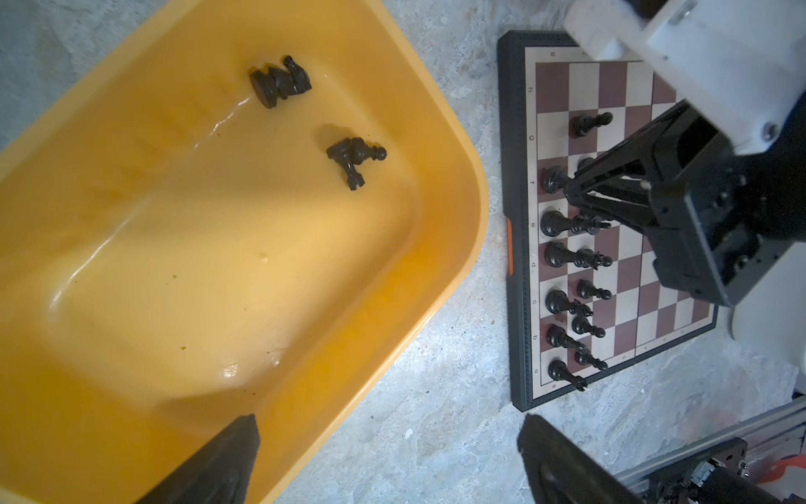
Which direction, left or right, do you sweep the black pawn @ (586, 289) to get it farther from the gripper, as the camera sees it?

Right.

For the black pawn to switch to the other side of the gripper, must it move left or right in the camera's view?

Left.

